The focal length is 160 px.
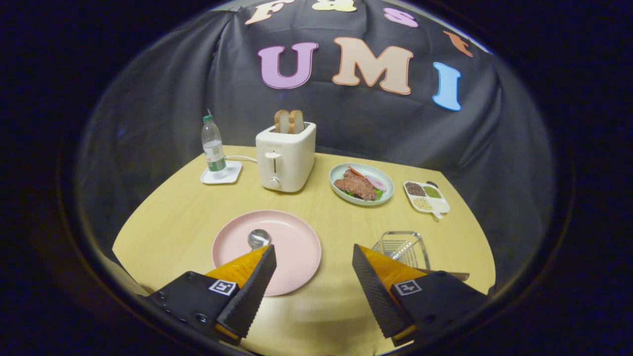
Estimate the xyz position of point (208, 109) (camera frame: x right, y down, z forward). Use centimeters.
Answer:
(-65.4, -50.2, 67.7)

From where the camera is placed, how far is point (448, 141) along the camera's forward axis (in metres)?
0.557

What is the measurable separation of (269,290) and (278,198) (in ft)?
0.917

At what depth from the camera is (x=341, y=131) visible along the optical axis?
2.242 ft

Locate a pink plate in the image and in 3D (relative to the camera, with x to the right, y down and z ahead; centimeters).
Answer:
[292,247], at (-5.7, 14.5, 29.9)

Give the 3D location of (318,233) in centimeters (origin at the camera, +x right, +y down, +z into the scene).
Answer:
(-0.4, 12.5, 34.4)

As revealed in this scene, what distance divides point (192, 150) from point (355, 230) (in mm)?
1008

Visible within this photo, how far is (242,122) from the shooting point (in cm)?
72.9

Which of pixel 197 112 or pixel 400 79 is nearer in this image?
pixel 400 79

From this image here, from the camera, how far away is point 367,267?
98mm

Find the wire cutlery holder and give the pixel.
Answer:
[403,245]

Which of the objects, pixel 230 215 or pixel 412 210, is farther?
pixel 412 210

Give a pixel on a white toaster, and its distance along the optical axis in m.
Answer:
(285,157), 0.374 m

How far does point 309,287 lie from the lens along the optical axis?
23.5 cm

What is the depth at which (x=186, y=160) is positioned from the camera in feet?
2.439

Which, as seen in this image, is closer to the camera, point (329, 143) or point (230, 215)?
point (230, 215)

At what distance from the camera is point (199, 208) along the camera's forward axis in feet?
1.187

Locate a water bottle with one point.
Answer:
(213,148)

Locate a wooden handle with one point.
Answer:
(458, 275)

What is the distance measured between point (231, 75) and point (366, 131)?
763 millimetres

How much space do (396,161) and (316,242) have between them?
0.615 metres

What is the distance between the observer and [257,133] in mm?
759
